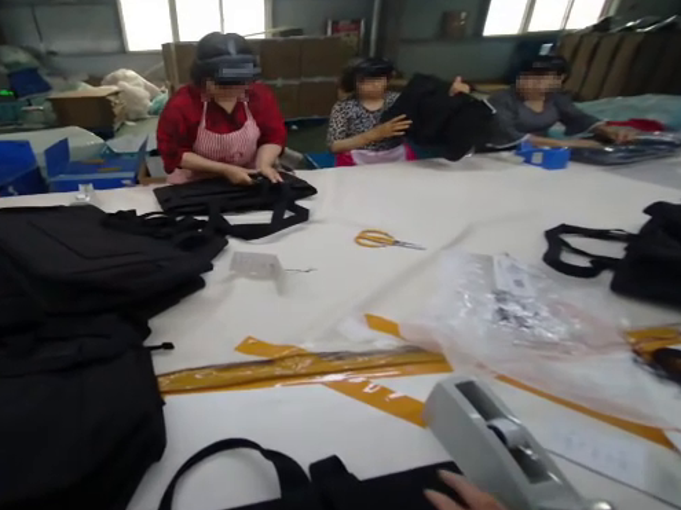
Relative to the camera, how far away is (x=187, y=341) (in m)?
0.796

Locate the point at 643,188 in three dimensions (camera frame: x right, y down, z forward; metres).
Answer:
(1.076, -0.349, 1.885)

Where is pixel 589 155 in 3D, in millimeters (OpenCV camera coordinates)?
(1060, -604, 2160)

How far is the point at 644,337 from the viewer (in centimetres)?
101.7

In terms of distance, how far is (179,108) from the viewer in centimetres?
127.5

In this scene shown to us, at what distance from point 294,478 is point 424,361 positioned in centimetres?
34.0

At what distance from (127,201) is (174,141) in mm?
323

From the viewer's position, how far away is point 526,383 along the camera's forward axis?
32.15 inches

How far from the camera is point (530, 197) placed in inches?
65.79

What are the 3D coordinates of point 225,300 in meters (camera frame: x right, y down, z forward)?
(-0.251, 0.133, 0.928)

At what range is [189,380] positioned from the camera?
727 mm

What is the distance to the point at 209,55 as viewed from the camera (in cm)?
103.9

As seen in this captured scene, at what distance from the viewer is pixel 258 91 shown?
1361mm

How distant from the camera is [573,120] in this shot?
2.517 meters
